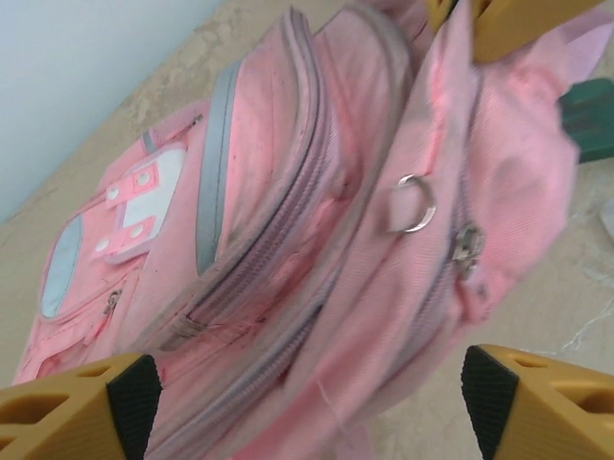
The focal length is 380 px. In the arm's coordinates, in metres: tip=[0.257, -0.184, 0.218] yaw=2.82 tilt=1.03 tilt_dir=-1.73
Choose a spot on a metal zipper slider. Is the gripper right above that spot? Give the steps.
Metal zipper slider: at (470, 249)
Going straight down, the gripper lands at: (383, 425)
Error right in the picture ≈ 0.049 m
Error up in the picture ≈ 0.036 m
Picture right, in the arm's axes = (cos(yaw), sin(yaw)) = (cos(2.82), sin(2.82)) = (-0.949, 0.316)
Picture up, in the arm's axes = (-sin(yaw), cos(yaw)) = (-0.316, -0.949)
Move = error right × picture right + error up × picture up = 0.049 × (-0.949, 0.316) + 0.036 × (-0.316, -0.949) = (-0.058, -0.019) m
Goal = tip + move = (0.257, -0.184) + (-0.058, -0.019) = (0.199, -0.203) m
Distance to move = √((-0.058)² + (-0.019)²) = 0.061 m
Lined up (within 0.02 m)? 0.061 ≥ 0.02, so no
